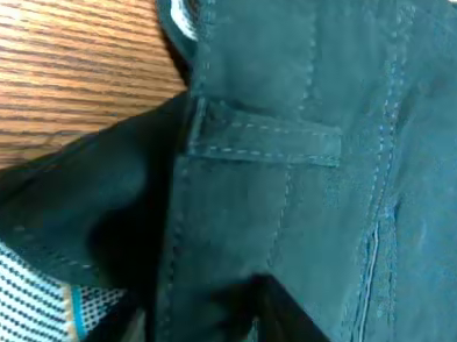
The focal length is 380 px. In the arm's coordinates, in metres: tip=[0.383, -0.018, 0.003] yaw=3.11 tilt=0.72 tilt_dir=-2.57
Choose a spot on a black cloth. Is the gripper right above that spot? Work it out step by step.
Black cloth: pixel (327, 147)
Going straight down, the gripper lands at: (207, 292)
Offset right in the image ≈ 0.053 m
Offset up in the image ≈ 0.036 m
Image right, in the arm's axes = (cos(yaw), sin(yaw)) = (cos(3.11), sin(3.11)) = (-1.000, 0.032)
Image up, in the arm's axes = (-sin(yaw), cos(yaw)) = (-0.032, -1.000)
Move = offset right × image right + offset up × image up = 0.053 × (-1.000, 0.032) + 0.036 × (-0.032, -1.000) = (-0.054, -0.034) m
Target = tip + move = (0.383, -0.018) + (-0.054, -0.034) = (0.329, -0.052) m
Distance to move = √((-0.054)² + (-0.034)²) = 0.064 m
Lined up (within 0.02 m)? 0.064 ≥ 0.02, so no
